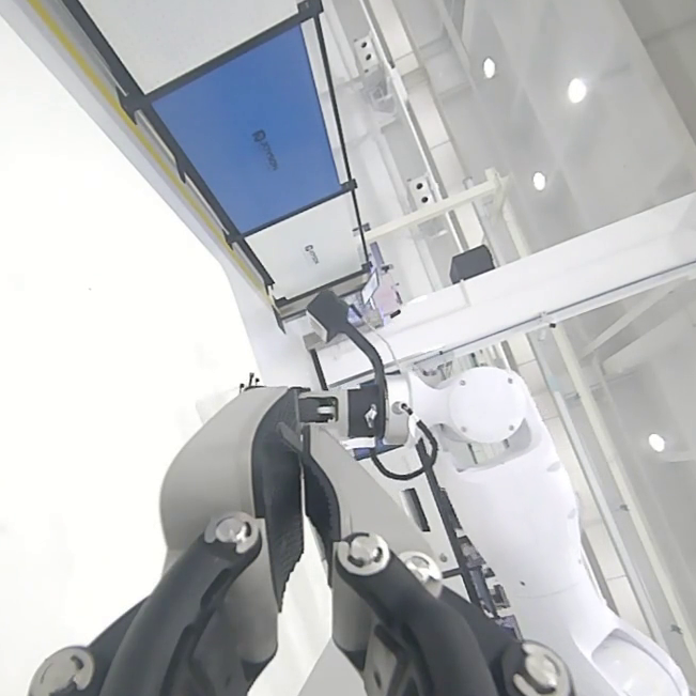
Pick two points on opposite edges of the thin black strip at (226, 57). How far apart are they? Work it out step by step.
True span: about 74.4 cm
Edge pixels: (148, 103), (321, 2)
Span in the image = sqrt((321 - 148)^2 + (103 - 2)^2) = 200 px
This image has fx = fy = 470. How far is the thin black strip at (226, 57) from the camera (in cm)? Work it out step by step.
Depth = focal length * true span / span in the image = 470 * 74.4 / 200 = 174.8 cm
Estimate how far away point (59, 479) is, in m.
0.258
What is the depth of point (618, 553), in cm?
438.4
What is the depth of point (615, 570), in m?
4.528
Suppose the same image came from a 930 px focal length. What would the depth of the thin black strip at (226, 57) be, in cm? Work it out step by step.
Depth = focal length * true span / span in the image = 930 * 74.4 / 200 = 346.0 cm
